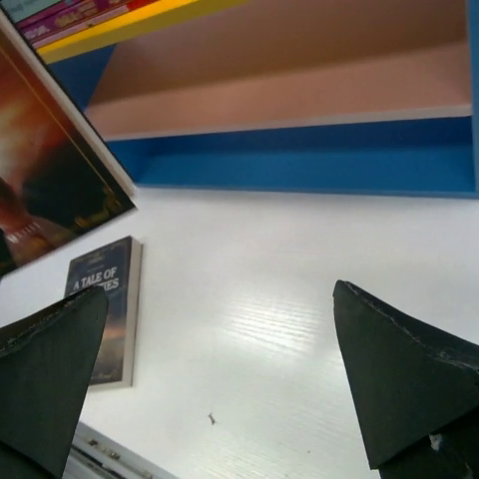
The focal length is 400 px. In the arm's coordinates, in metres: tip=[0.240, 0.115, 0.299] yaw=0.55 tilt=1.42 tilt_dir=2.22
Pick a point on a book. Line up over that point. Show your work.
Book: pixel (14, 175)
Where the gripper would land: (386, 391)
Gap right in the image ≈ -0.124 m
Gap up in the image ≈ 0.090 m
Image right, in the arm's axes = (cos(yaw), sin(yaw)) = (cos(0.55), sin(0.55)) = (0.853, 0.523)
Image up, in the arm's axes = (-sin(yaw), cos(yaw)) = (-0.523, 0.853)
Move = gap right × image right + gap up × image up = -0.124 × (0.853, 0.523) + 0.090 × (-0.523, 0.853) = (-0.153, 0.012) m
Target = tip + move = (0.240, 0.115) + (-0.153, 0.012) = (0.087, 0.127) m
Length of the move = √((-0.153)² + 0.012²) = 0.153 m
Lined up to begin with (within 0.02 m)? 0.153 ≥ 0.02, so no
